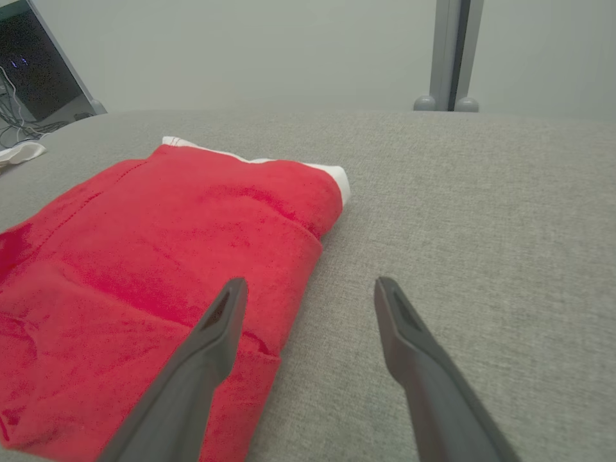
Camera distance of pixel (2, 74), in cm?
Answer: 165.5 centimeters
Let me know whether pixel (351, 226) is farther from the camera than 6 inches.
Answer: yes
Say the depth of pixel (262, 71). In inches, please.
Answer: 27.8 inches
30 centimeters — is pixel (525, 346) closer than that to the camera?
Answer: yes
